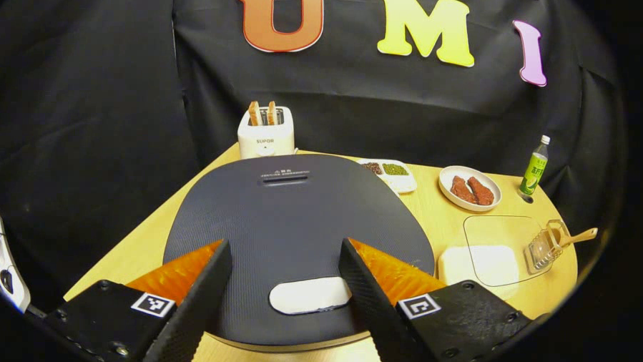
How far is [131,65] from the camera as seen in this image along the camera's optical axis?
0.439 meters

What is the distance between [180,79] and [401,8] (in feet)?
2.649

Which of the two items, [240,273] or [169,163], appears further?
[169,163]

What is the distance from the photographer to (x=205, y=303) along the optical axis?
0.289ft

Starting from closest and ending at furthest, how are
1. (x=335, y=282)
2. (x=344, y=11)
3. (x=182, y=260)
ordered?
(x=182, y=260) → (x=335, y=282) → (x=344, y=11)

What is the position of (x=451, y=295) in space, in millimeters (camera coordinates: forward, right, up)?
(75, 58, -58)

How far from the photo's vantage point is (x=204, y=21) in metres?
0.507

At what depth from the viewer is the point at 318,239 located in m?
0.166

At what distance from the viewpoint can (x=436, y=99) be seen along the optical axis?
2.058 ft

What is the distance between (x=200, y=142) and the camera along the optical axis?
2.639ft

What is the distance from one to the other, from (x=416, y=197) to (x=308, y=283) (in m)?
0.459

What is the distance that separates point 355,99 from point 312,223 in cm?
58.4

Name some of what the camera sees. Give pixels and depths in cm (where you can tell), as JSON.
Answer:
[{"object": "green bottle", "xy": [533, 164]}, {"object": "white rice box", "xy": [479, 264]}, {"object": "wooden table", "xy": [468, 232], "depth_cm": 41.1}, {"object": "white toaster", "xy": [266, 135], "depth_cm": 44.7}, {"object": "holder", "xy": [543, 246]}, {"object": "rice cooker", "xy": [297, 232], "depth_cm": 17.0}]

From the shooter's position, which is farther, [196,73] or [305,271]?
[196,73]

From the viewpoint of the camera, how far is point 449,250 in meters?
0.331

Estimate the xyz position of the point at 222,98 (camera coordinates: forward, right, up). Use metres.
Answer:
(0.696, -0.347, 0.326)

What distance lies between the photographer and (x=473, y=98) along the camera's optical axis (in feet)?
1.984

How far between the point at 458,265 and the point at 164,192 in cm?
94.4
